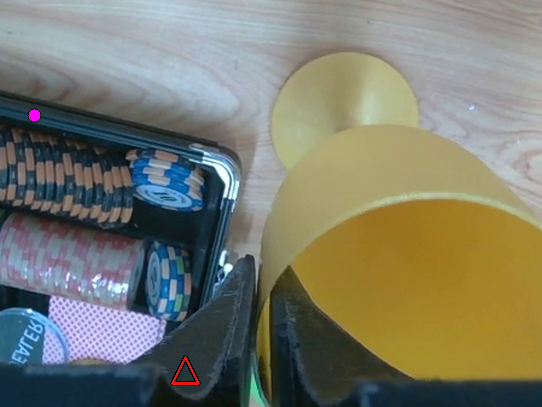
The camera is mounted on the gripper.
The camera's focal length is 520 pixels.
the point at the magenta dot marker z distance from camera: 23.6cm
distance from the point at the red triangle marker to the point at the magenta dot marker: 19.9cm
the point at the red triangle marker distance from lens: 7.4cm
